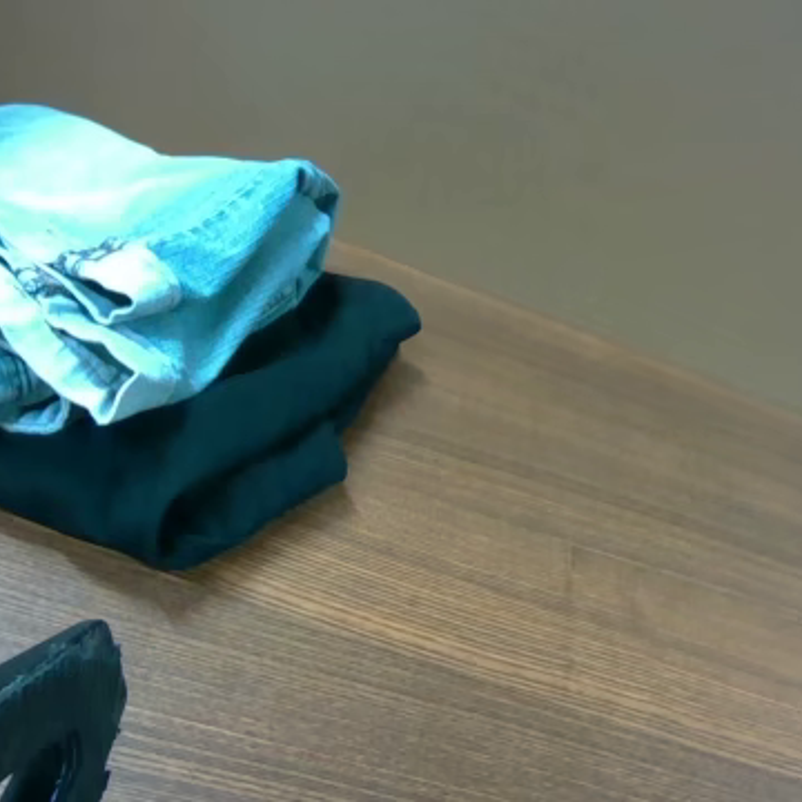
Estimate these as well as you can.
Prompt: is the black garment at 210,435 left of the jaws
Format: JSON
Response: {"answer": true}

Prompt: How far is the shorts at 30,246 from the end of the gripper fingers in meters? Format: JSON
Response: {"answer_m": 0.266}

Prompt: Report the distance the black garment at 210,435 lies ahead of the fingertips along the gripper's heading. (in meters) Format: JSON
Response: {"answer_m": 0.188}

